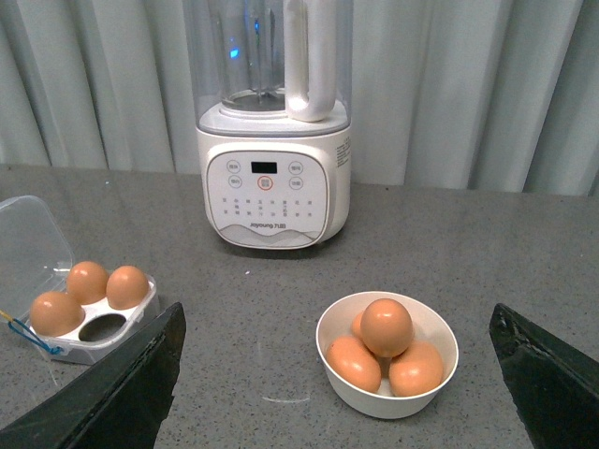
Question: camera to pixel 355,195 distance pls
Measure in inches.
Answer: About 27 in.

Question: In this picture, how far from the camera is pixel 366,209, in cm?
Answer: About 64 cm.

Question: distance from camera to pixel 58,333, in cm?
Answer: About 35 cm.

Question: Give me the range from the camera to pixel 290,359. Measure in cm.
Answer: About 37 cm.

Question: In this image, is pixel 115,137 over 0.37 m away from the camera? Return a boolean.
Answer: True

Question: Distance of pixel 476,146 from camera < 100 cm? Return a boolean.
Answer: True

